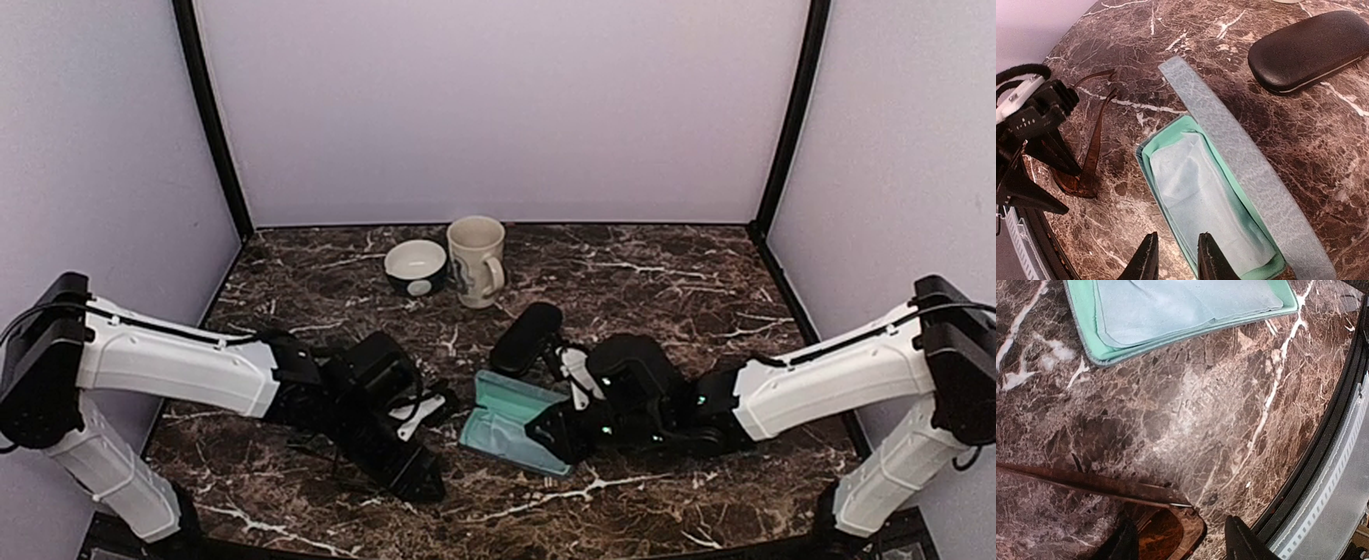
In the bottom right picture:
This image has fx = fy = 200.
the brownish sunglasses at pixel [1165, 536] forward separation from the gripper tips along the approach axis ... 1.7 cm.
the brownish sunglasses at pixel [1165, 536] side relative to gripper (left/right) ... Left.
